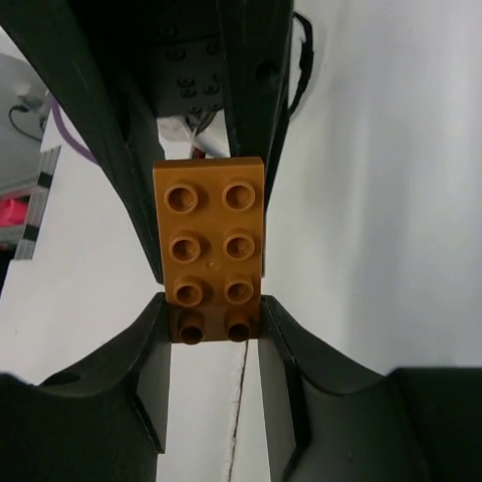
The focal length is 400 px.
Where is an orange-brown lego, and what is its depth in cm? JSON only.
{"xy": [209, 198], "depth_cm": 11.4}
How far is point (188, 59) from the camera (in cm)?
14.7
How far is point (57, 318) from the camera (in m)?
0.633
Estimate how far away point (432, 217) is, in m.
0.324
